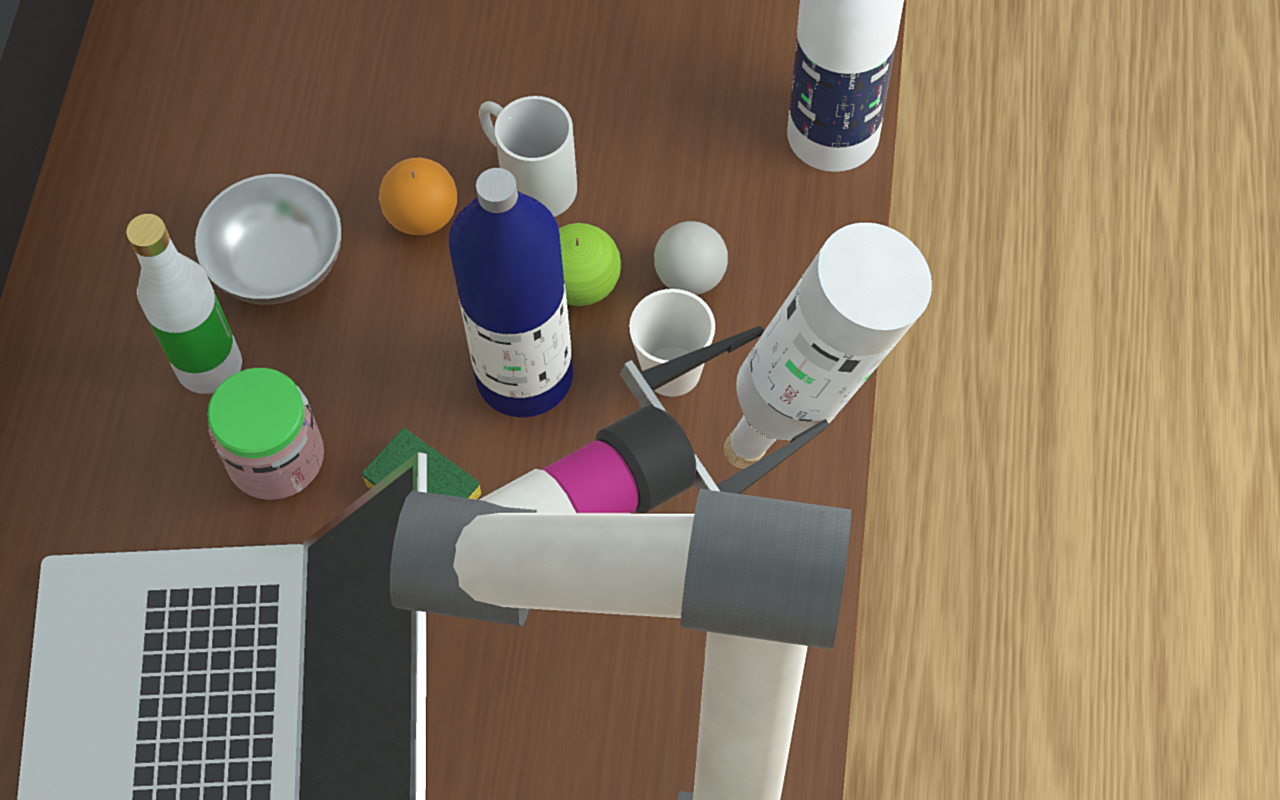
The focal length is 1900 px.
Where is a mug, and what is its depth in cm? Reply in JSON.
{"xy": [535, 138], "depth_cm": 177.6}
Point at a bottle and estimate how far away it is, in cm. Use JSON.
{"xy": [182, 309], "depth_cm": 157.4}
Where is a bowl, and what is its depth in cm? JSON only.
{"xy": [269, 238], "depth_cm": 176.8}
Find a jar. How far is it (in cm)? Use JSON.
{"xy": [265, 433], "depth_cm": 157.5}
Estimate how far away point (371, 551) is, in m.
1.503
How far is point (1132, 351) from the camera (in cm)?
252.9
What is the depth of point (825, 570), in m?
0.996
